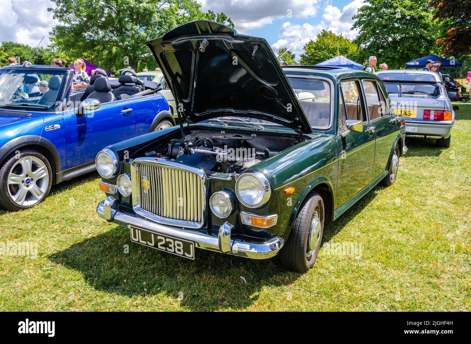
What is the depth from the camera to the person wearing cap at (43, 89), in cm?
523.4
